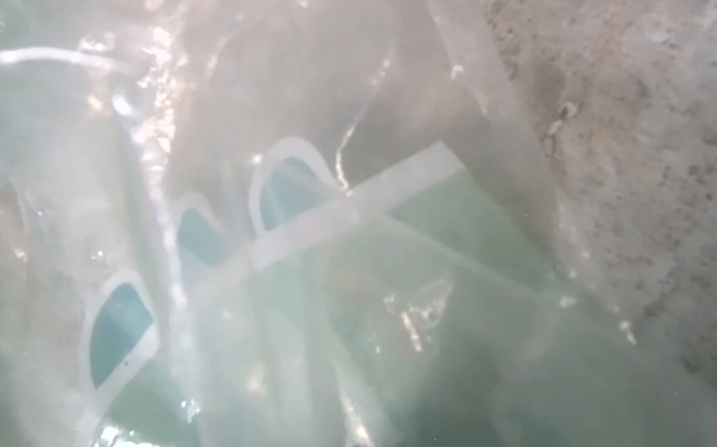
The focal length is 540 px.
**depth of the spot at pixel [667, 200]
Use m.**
around 0.083 metres

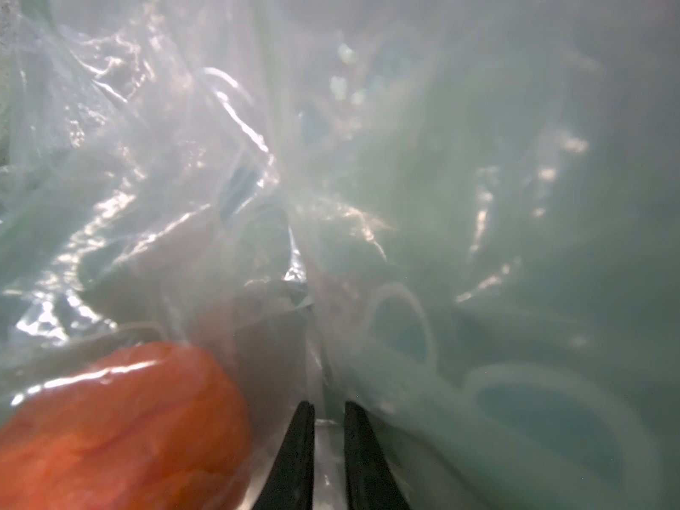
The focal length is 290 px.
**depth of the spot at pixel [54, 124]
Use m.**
around 0.104 metres

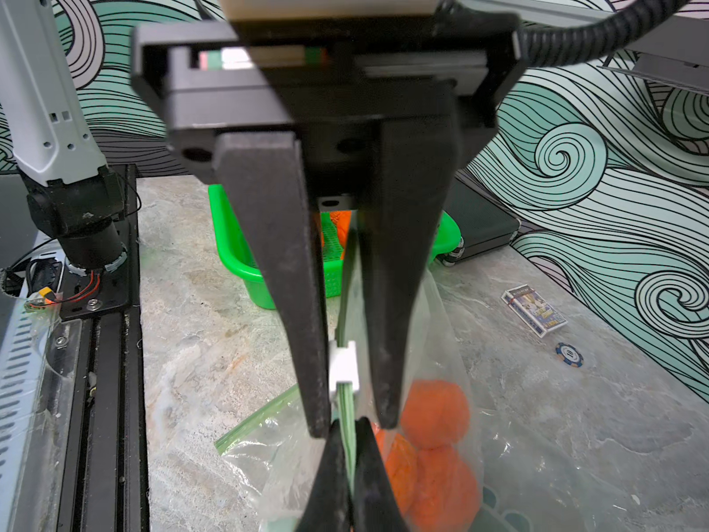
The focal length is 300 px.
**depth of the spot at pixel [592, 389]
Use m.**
around 0.454 metres

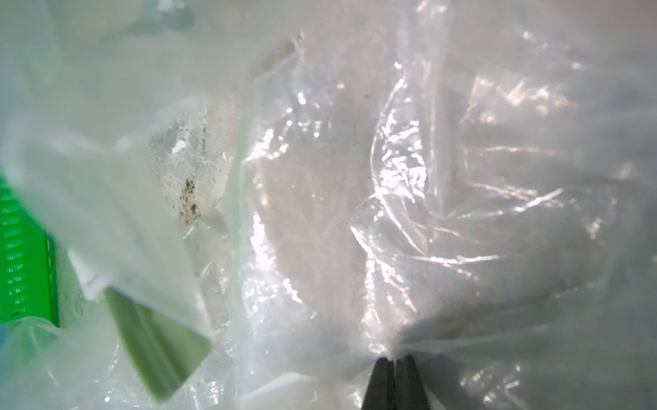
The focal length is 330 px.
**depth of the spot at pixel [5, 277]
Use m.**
around 0.246 metres

